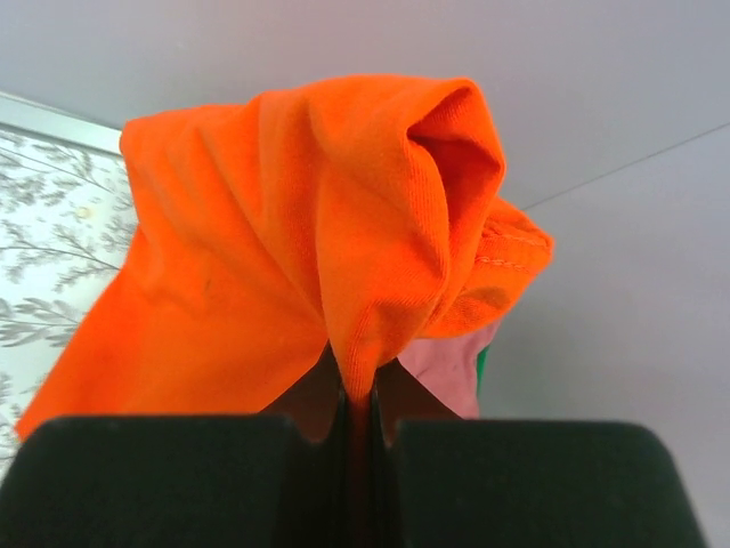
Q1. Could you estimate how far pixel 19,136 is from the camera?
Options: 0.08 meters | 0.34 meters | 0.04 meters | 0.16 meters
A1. 0.34 meters

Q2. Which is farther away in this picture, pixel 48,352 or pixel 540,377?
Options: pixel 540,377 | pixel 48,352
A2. pixel 540,377

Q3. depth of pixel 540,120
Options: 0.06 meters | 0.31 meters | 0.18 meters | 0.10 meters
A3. 0.31 meters

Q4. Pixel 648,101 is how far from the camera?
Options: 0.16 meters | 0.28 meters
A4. 0.28 meters

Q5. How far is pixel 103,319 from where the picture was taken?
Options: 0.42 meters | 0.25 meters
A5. 0.25 meters

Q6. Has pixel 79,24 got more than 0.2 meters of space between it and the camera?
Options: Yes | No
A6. Yes

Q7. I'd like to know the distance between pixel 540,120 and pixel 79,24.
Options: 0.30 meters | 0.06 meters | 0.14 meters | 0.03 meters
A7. 0.30 meters

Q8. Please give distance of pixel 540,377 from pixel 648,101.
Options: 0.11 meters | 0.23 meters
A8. 0.23 meters

